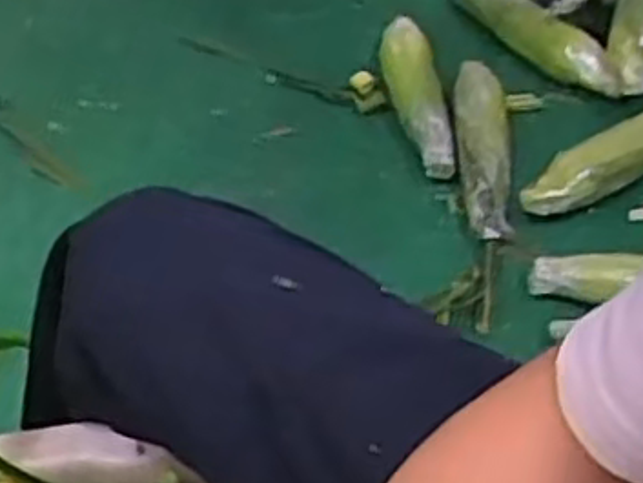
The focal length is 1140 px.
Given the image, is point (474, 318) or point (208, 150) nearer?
point (474, 318)

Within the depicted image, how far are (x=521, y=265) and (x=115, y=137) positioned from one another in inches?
20.24

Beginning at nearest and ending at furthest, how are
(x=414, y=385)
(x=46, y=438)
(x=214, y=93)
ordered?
1. (x=414, y=385)
2. (x=46, y=438)
3. (x=214, y=93)

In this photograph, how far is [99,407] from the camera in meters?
0.592

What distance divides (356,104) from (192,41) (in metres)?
0.260

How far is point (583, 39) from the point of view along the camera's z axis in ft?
4.241

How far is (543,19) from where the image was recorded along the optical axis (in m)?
1.342

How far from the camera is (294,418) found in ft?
1.639

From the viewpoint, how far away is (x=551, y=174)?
3.832 ft

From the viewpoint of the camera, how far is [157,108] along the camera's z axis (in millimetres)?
1380

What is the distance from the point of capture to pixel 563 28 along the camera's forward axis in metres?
1.305

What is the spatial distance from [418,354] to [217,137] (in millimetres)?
863

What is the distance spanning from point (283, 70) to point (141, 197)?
2.877 ft

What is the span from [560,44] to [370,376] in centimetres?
89.4

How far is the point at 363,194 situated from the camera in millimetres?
1276

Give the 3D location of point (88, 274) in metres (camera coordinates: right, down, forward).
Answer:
(-0.106, 0.015, 0.516)

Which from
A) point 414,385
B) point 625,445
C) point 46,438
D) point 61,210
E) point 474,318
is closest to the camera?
point 625,445

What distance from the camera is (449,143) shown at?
125.4cm

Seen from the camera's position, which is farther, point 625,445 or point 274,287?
point 274,287

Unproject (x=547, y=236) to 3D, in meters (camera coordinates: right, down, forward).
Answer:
(0.231, -0.006, 1.173)

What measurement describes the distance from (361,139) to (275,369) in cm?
84.7

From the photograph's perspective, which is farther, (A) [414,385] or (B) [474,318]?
(B) [474,318]

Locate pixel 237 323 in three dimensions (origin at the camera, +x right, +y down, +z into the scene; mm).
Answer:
(-37, 36, 506)
